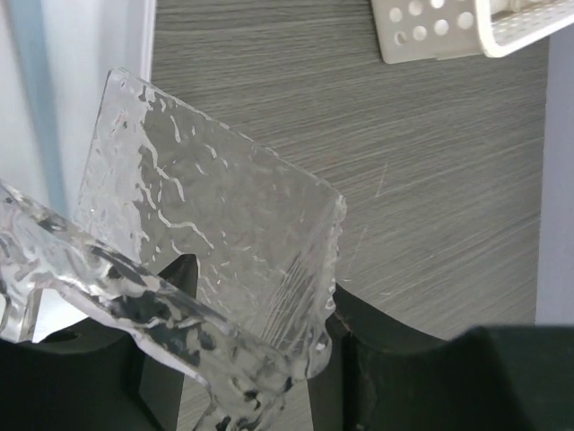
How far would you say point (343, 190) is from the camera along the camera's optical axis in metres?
0.29

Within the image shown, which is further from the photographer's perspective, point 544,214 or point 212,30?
point 544,214

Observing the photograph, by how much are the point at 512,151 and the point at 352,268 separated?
0.22 metres

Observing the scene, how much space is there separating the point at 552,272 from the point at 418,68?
1.043ft

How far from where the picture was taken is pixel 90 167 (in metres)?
0.18

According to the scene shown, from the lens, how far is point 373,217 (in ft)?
1.02

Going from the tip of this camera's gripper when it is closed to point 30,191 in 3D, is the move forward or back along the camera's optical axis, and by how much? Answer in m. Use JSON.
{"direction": "forward", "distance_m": 0.027}

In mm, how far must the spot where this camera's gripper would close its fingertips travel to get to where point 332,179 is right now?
149

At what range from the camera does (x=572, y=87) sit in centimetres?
41.6

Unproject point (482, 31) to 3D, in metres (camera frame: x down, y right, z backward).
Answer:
(-0.101, 0.107, -0.224)

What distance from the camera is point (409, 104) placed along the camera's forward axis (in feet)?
1.03

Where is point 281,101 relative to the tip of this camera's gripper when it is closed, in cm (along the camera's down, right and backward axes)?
(-9.2, 1.3, -10.0)

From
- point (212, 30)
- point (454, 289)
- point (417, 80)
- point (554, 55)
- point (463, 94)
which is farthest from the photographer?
point (554, 55)

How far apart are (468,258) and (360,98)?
0.679 feet

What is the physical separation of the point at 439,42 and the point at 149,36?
173 millimetres

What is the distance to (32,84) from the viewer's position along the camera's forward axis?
0.556ft

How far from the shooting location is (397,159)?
0.32 meters

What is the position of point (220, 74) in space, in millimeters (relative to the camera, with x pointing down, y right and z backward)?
(-82, -39, -223)

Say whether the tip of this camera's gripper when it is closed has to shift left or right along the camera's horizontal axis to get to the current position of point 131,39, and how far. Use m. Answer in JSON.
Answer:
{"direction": "left", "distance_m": 0.062}

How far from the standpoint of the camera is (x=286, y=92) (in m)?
0.25

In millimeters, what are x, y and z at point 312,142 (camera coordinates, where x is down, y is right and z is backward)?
(-49, 17, -266)

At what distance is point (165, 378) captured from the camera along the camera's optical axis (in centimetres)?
9.6

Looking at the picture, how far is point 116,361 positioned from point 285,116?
210 mm

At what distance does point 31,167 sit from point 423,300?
1.070 feet

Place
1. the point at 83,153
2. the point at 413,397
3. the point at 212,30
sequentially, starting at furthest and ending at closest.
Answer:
the point at 212,30 > the point at 83,153 > the point at 413,397

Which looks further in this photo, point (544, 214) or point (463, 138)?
point (544, 214)
